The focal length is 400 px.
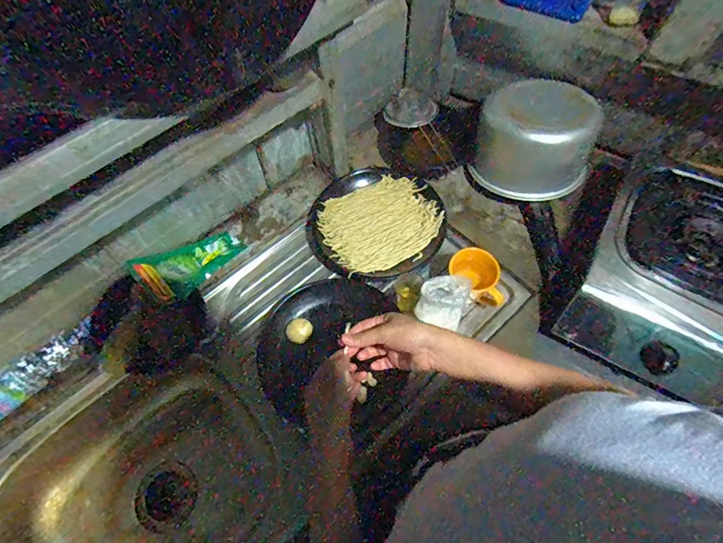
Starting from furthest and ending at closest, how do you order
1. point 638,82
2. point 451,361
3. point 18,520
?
1. point 18,520
2. point 638,82
3. point 451,361

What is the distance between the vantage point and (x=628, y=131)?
2.107 ft

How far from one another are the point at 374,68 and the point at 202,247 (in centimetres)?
48.9

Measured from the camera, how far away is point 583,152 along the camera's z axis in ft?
2.237

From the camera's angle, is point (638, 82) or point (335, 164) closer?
point (638, 82)

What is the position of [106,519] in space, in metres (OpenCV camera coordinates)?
(-0.444, 0.430, 0.689)

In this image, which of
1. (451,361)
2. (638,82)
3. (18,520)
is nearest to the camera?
(451,361)

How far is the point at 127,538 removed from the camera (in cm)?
67.8

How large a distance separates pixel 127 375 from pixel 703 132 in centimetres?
96.8

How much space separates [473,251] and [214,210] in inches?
19.12

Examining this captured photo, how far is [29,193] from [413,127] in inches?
26.64

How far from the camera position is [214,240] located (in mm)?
765

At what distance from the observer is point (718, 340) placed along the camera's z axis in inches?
21.54

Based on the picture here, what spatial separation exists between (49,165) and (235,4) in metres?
0.380

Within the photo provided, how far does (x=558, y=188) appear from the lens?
73.6 centimetres

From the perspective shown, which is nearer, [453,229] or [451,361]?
[451,361]

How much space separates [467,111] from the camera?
0.753 metres

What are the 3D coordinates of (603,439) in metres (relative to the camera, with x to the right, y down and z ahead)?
(0.147, 0.102, 0.242)

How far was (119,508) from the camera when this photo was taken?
2.300 feet

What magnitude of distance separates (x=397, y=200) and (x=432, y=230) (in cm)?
10.2

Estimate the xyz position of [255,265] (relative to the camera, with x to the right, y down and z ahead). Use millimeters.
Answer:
(-207, -13, 775)

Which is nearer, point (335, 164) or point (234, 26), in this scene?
point (234, 26)

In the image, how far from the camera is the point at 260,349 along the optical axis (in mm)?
686
